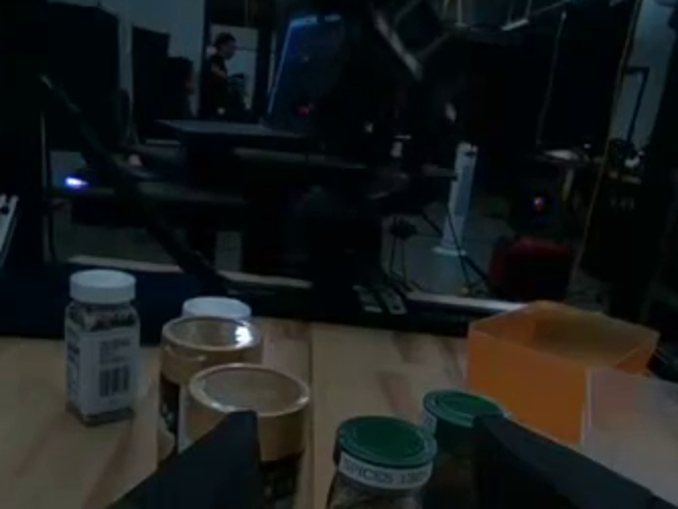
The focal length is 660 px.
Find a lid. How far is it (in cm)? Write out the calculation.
Pixel: (102, 284)
Edges: (72, 286), (134, 286)
Span in pixels = 134 − 72 = 62 px
True span ≈ 4.2 cm
Depth = focal length × true span / span in pixels = 660 × 4.2 / 62 = 44.7 cm
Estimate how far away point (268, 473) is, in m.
0.295
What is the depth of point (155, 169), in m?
1.322
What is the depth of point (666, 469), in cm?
52.4
